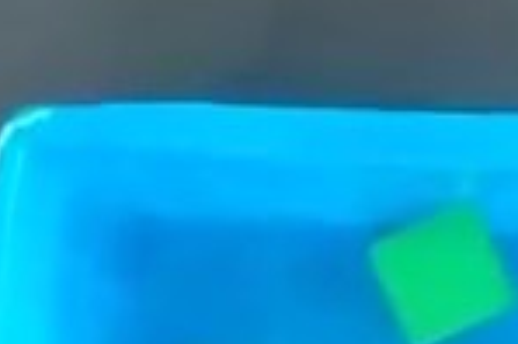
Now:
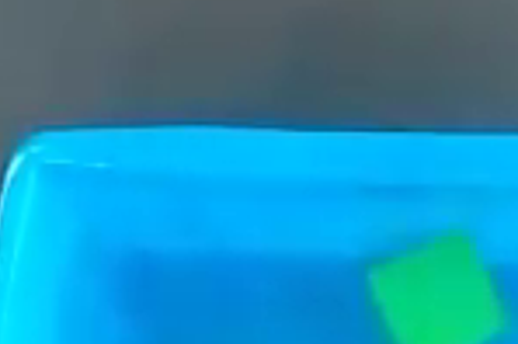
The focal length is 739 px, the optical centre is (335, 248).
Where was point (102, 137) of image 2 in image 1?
[90, 119]
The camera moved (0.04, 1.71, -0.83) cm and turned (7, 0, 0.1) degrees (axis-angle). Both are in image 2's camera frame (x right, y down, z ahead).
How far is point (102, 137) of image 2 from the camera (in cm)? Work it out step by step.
Match in image 1: (90, 119)
Lens distortion: too large to triangulate
Estimated depth ≈ 16.9 cm
